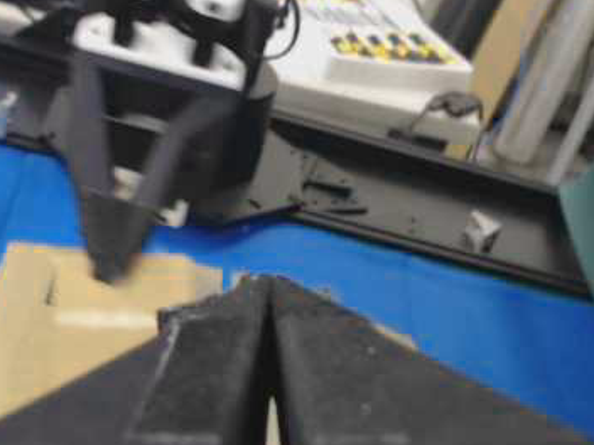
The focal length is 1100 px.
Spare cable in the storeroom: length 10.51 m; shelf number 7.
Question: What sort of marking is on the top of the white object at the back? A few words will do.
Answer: Small yellow and black marks

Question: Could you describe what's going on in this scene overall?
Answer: This is a close-up, somewhat blurry view of a work area with a bright blue surface and a tan, cardboard-like piece lying on it. Dark gripper-like parts fill the foreground, and a black and white mechanical device stands behind them. A dark metal rail runs across the back, with a white object beyond it.

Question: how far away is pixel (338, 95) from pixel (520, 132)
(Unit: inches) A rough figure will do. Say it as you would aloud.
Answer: Seventy-eight inches

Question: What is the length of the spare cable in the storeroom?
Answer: The spare cable in the storeroom is 10.51 m long.

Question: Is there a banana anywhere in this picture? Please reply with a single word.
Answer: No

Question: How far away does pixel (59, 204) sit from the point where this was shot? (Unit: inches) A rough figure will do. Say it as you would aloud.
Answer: Thirty inches

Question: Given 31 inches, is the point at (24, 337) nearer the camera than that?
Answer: Yes

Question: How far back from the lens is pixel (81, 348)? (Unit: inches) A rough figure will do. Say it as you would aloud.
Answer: Eighteen inches

